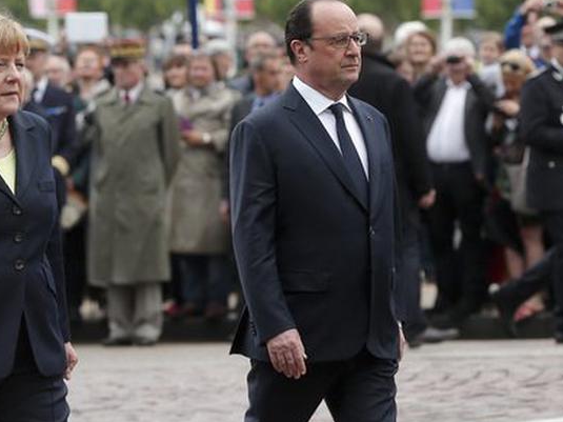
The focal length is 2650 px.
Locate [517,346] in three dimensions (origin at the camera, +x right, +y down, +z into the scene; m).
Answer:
(1.41, 0.81, 15.93)

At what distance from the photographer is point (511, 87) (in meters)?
17.2

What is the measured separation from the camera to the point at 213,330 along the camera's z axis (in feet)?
58.9

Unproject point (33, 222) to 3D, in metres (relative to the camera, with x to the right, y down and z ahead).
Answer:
(-0.67, 0.03, 7.16)

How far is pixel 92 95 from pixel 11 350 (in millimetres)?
11405

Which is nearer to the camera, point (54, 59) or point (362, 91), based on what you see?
point (362, 91)

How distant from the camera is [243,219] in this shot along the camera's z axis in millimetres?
7929

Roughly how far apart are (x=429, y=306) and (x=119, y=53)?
300 cm

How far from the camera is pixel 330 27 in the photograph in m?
7.87

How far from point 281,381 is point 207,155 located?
9721mm

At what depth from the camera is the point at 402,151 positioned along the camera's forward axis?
14.9 m

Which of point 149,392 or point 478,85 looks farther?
point 478,85

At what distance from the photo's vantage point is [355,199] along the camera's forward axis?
7.92m

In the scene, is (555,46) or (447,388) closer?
(447,388)

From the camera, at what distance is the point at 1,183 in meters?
7.14

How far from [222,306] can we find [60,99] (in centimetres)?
176

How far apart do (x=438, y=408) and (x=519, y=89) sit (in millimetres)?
4849

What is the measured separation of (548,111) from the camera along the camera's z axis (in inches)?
625

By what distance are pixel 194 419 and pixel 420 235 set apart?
487cm

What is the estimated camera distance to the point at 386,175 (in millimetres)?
7998

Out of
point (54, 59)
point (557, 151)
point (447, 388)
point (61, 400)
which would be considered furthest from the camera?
point (54, 59)

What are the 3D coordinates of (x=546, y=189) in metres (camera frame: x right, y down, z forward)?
(1.56, -0.12, 15.76)

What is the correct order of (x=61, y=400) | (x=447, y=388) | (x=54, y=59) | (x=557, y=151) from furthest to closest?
(x=54, y=59)
(x=557, y=151)
(x=447, y=388)
(x=61, y=400)
